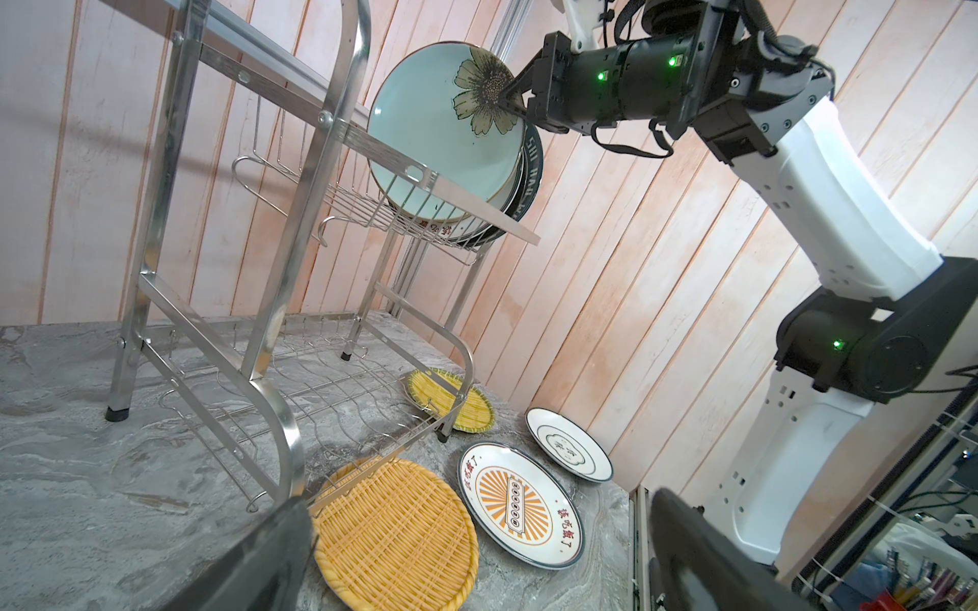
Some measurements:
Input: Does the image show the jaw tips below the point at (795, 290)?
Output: yes
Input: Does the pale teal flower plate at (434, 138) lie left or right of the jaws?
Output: left
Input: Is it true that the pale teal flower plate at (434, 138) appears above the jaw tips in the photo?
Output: yes
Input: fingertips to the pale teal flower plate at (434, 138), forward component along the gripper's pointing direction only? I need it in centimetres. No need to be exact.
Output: 41 cm
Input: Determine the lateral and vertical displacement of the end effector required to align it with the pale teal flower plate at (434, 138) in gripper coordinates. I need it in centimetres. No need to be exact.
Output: left: 5 cm, then up: 8 cm
